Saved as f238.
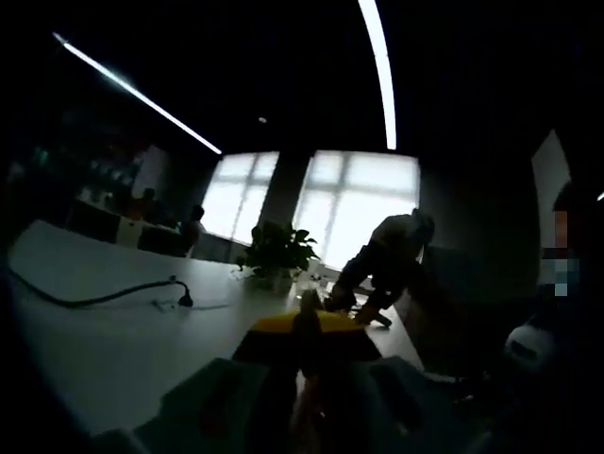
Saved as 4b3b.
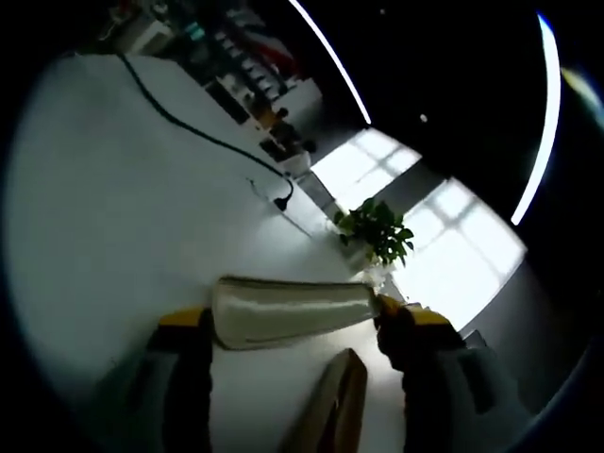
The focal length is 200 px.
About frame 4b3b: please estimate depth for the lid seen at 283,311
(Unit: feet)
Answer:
0.5 feet
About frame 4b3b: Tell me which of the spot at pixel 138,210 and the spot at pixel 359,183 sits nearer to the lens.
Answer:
the spot at pixel 138,210
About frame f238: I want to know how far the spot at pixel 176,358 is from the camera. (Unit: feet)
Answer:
0.6 feet
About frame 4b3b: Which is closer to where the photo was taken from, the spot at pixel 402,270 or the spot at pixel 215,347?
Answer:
the spot at pixel 215,347
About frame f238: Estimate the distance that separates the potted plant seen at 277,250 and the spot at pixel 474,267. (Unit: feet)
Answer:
7.6 feet
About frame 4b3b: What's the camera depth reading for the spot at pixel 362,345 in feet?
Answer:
1.0 feet
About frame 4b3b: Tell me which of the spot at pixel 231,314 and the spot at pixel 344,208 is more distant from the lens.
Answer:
the spot at pixel 344,208
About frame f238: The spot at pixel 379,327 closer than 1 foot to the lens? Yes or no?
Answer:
no
